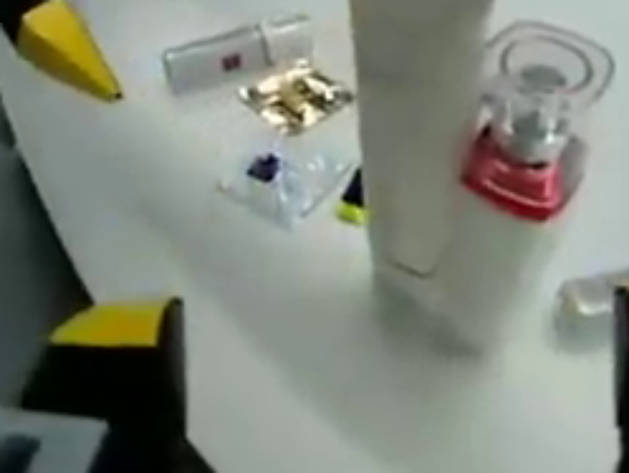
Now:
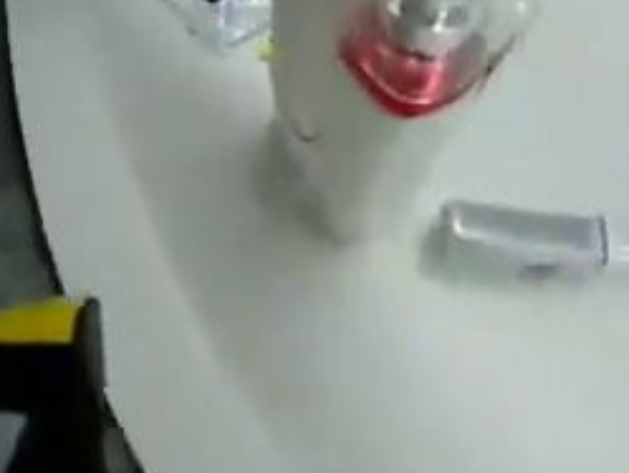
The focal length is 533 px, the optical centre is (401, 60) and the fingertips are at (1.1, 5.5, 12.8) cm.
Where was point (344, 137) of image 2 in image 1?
[474, 258]
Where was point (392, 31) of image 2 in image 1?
[512, 150]
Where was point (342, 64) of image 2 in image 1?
[467, 192]
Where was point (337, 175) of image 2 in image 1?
[467, 294]
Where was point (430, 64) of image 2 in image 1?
[546, 170]
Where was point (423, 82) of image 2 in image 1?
[543, 187]
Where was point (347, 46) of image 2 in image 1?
[469, 176]
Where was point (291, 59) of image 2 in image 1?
[393, 207]
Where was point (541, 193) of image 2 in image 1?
out of view
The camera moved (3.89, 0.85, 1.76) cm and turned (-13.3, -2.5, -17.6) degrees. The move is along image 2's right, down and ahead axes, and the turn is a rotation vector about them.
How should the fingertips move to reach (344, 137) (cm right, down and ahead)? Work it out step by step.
In image 1: (474, 258)
Lens distortion: small
Corrected for the turn = (474, 258) rotated by (13.3, 2.5, 17.6) degrees = (451, 144)
Disparity in x = 451 − 344 = 107 px
Pixels from centre = 451 − 401 = 50 px
Depth = (focal length × move right − pixels from centre × move ahead) ÷ disparity = (533 × 3.89 − 50 × 1.76) ÷ 107 = (2073.37 − 88) ÷ 107 = 1985.37 ÷ 107 = 18.6 cm
Right of the camera = (x − centre x) × depth ÷ focal length = (344 − 401) × 18.6 ÷ 533 = -2.0 cm
Down from the camera = (y − centre y) × depth ÷ focal length = (137 − 60) × 18.6 ÷ 533 = 2.7 cm
Offset = (right, down, depth) − fingertips = (-2.0, 2.7, 18.6) − (1.1, 5.5, 12.8) = (-3.1, -2.8, 5.8) cm
Is that point where the fingertips would close? no
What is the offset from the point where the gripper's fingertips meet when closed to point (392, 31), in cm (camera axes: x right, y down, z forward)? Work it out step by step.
In image 1: (512, 150)
Lens distortion: small
Corrected for the turn = (512, 150) rotated by (13.3, 2.5, 17.6) degrees = (520, 60)
Disparity in x = 520 − 392 = 128 px
Pixels from centre = 520 − 401 = 119 px
Depth = (focal length × move right − pixels from centre × move ahead) ÷ disparity = (533 × 3.89 − 119 × 1.76) ÷ 128 = (2073.37 − 209.44) ÷ 128 = 1863.93 ÷ 128 = 14.6 cm
Right of the camera = (x − centre x) × depth ÷ focal length = (392 − 401) × 14.6 ÷ 533 = -0.2 cm
Down from the camera = (y − centre y) × depth ÷ focal length = (31 − 60) × 14.6 ÷ 533 = -0.8 cm
Offset = (right, down, depth) − fingertips = (-0.2, -0.8, 14.6) − (1.1, 5.5, 12.8) = (-1.3, -6.3, 1.8) cm
Is that point where the fingertips would close? no
